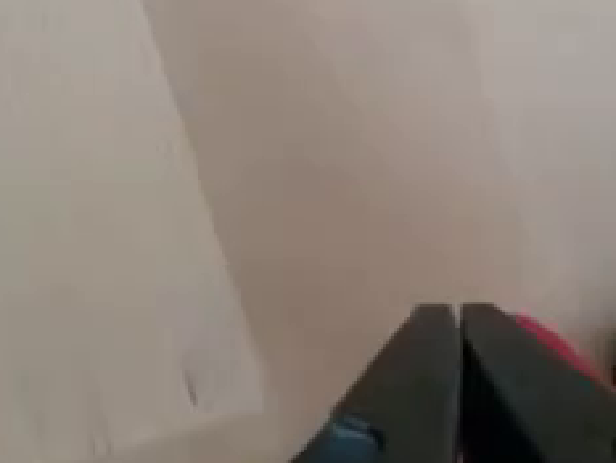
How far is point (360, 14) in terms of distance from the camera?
137 millimetres

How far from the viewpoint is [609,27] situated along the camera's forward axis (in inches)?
5.45

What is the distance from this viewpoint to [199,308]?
0.143 metres

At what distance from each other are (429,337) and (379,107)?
5.4cm

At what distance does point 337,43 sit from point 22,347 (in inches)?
2.79

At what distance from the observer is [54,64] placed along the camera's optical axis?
0.137 metres

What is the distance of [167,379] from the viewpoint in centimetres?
14.5

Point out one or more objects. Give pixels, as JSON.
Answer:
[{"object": "red rubber band", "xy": [564, 350]}]

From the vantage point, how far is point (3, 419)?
5.72 inches

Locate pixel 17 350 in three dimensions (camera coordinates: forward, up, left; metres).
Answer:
(0.144, -0.019, 0.047)

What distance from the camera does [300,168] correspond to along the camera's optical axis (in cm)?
14.0

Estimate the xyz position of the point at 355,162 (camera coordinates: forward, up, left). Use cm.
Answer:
(14.1, 1.1, -0.8)

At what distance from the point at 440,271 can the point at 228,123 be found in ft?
0.139

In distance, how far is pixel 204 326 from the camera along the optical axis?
144mm
